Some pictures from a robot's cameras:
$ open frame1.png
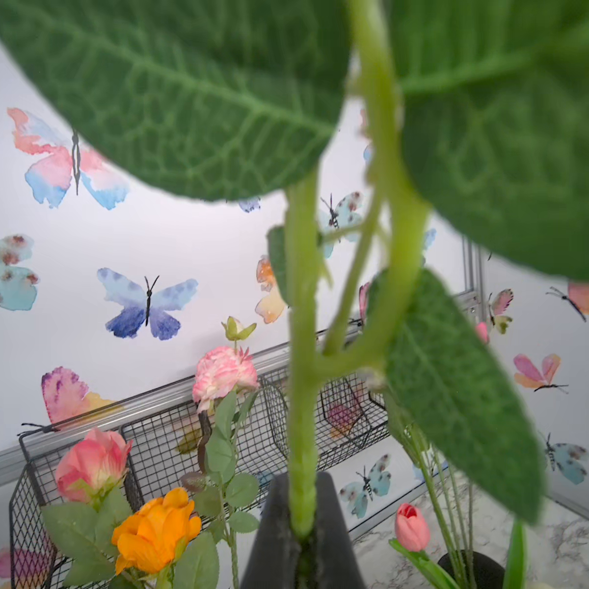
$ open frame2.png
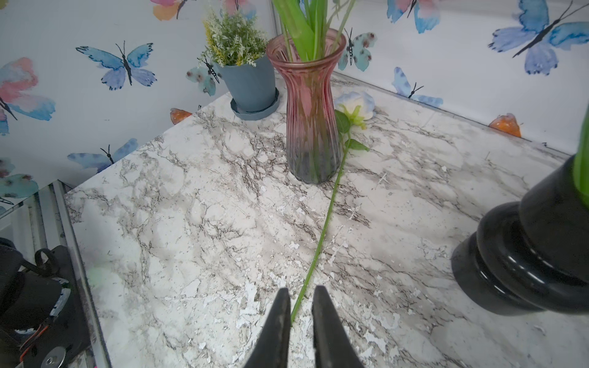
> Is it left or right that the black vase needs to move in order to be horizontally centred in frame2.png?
left
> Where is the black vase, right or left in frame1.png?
right
